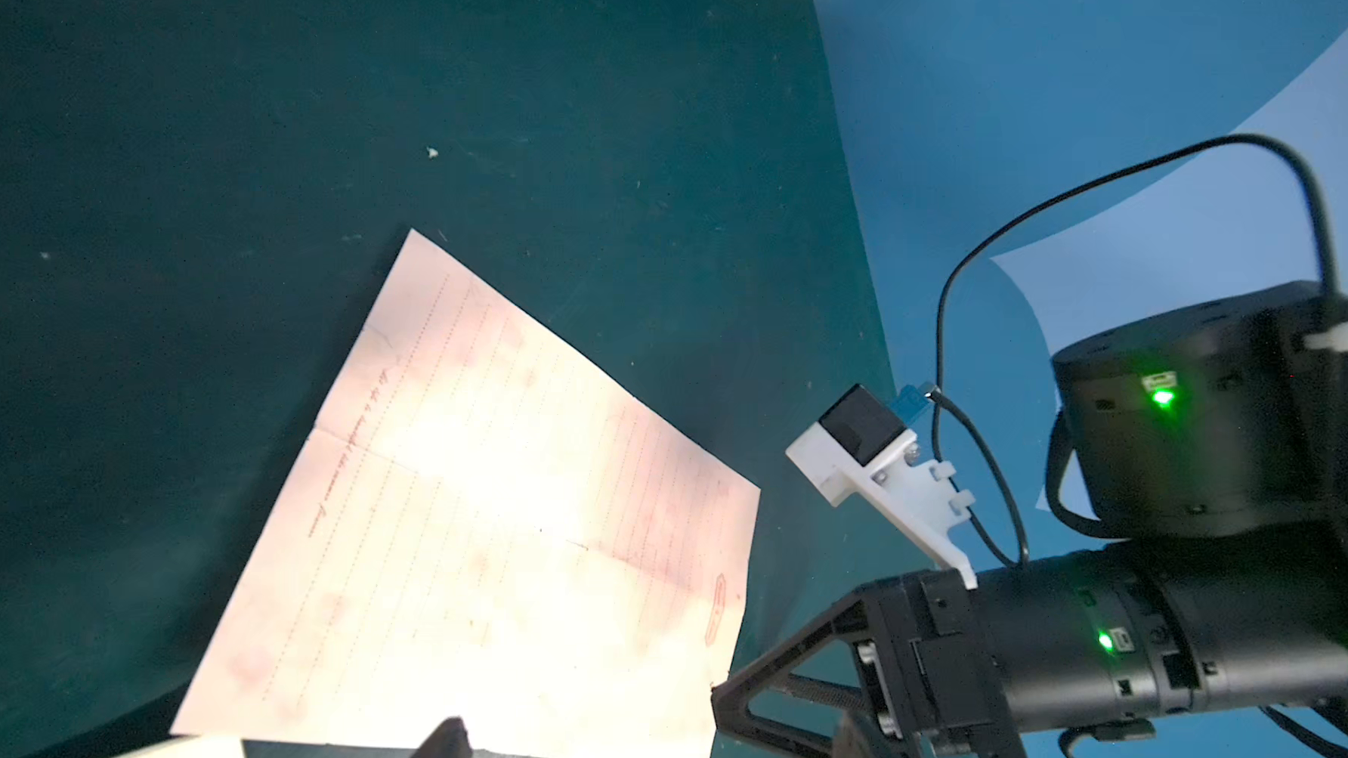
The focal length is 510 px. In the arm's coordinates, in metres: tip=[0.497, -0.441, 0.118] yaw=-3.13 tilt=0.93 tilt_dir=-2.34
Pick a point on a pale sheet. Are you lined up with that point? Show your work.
Pale sheet: at (497, 564)
Where the gripper would land if lowered vertically: (446, 632)
Error right in the image ~ 0.016 m
Error up in the image ~ 0.019 m
Image right, in the arm's axes = (cos(yaw), sin(yaw)) = (cos(-3.13), sin(-3.13)) = (-1.000, -0.012)
Image up, in the arm's axes = (-sin(yaw), cos(yaw)) = (0.012, -1.000)
Move = error right * image right + error up * image up = 0.016 * (-1.000, -0.012) + 0.019 * (0.012, -1.000) = (-0.016, -0.019) m
New position = tip + move = (0.497, -0.441) + (-0.016, -0.019) = (0.481, -0.460) m
Distance to move = sqrt((-0.016)**2 + (-0.019)**2) = 0.025 m
Lined up (within 0.02 m)? 0.025 >= 0.02, so no
